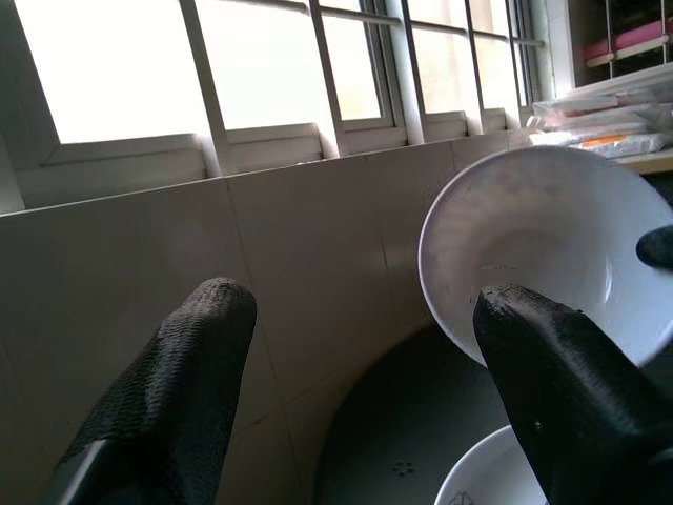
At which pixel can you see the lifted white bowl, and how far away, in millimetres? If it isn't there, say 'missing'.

column 536, row 246, 271 mm

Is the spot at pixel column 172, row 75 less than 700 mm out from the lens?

Yes

